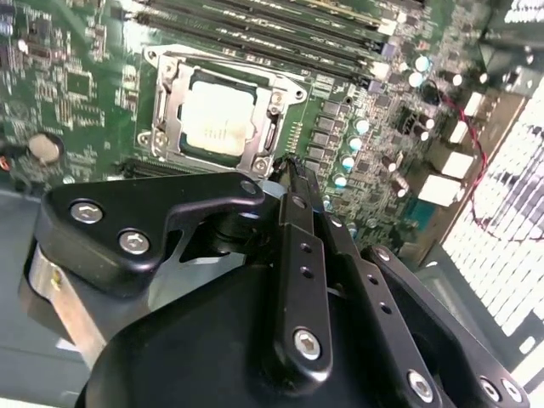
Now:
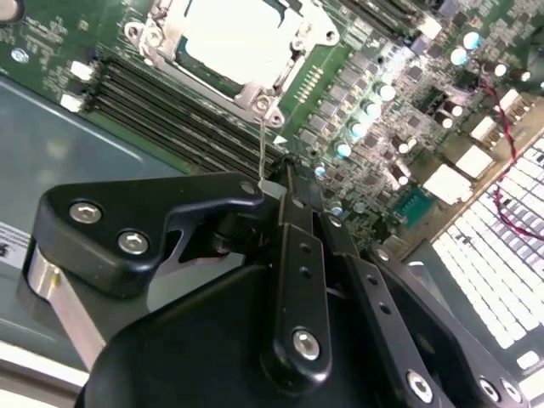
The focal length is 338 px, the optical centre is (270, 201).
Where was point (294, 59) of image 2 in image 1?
[275, 122]
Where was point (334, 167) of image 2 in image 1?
[338, 196]
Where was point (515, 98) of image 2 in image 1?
[480, 99]
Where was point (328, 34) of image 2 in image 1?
[297, 94]
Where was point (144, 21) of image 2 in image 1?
[150, 130]
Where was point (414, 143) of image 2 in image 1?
[402, 158]
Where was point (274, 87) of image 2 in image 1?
[266, 148]
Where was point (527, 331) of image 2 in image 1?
[524, 319]
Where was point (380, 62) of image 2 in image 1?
[349, 102]
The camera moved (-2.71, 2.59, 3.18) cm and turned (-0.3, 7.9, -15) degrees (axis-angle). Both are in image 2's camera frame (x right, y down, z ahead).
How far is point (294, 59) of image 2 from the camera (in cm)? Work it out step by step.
In image 1: (275, 122)
Lens distortion: small
Without the rotation = (275, 122) rotated by (0.3, -7.9, 15) degrees = (249, 118)
Disparity in y = 118 − 59 = 59 px
Pixels from centre = 118 − 201 = -83 px
Depth = (focal length × move down − pixels from centre × move ahead) / disparity = (338 × 2.59 − (-83) × 3.18) / 59 = (875.42 − (-263.94)) / 59 = 1139.36 / 59 = 19.3 cm
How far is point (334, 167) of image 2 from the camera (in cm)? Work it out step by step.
In image 1: (338, 196)
Lens distortion: small
Without the rotation = (338, 196) rotated by (0.3, -7.9, 15) degrees = (290, 206)
Disparity in x = 290 − 334 = -44 px
Pixels from centre = 290 − 270 = 20 px
Depth = (focal length × move right − pixels from centre × move ahead) / disparity = (338 × (-2.71) − 20 × 3.18) / (-44) = (-915.98 − 63.6) / (-44) = -979.58 / (-44) = 22.3 cm
